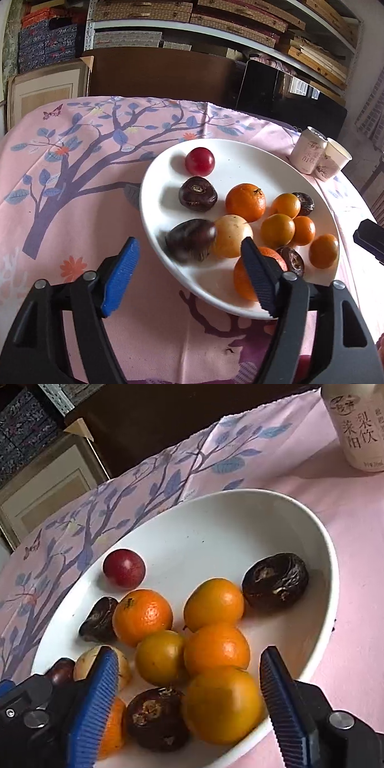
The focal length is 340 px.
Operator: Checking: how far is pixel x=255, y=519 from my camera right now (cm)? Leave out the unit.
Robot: 27
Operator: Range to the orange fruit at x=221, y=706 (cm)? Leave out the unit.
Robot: 15
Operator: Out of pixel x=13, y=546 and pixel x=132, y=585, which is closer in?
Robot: pixel x=132, y=585
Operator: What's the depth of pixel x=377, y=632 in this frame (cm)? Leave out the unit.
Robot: 17
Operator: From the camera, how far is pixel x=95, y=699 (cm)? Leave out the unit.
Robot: 9
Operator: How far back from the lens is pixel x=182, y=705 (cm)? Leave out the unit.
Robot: 16
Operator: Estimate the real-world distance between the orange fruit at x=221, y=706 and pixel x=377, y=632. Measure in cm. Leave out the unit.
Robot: 10
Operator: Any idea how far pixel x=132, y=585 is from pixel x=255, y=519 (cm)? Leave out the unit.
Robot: 12
